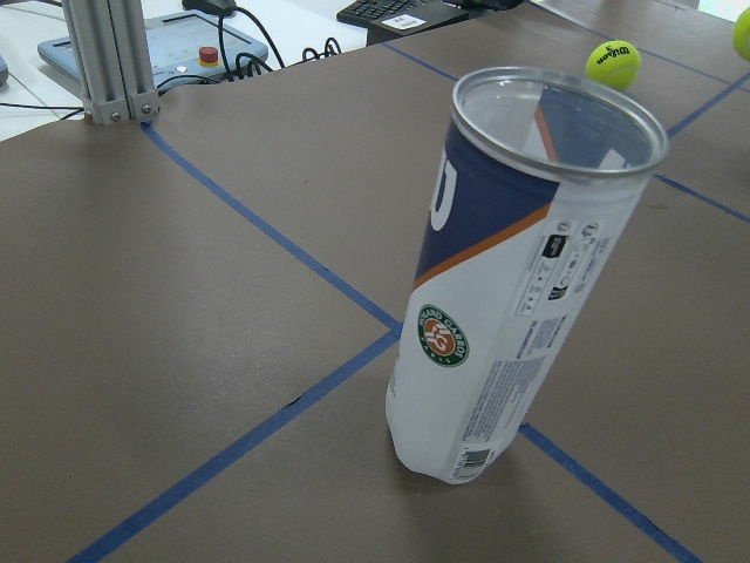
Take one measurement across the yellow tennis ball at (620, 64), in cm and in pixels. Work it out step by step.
Physical size ≈ 6.6 cm
Opposite edges: (591, 53), (638, 72)
Size in pixels = sqrt((638 - 591)^2 + (72 - 53)^2) = 51 px
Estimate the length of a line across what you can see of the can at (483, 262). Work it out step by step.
Physical size ≈ 20.1 cm
Opposite edges: (391, 434), (582, 79)
Size in pixels = sqrt((582 - 391)^2 + (434 - 79)^2) = 403 px
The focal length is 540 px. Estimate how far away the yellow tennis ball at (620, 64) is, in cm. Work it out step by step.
Depth = focal length * physical size / size in pixels = 540 * 6.6 / 51 = 69.9 cm
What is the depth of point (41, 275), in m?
0.391
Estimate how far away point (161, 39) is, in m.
0.898
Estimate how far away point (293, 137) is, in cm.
57.1
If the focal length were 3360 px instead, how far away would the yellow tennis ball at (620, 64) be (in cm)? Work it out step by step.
Depth = focal length * physical size / size in pixels = 3360 * 6.6 / 51 = 434.8 cm
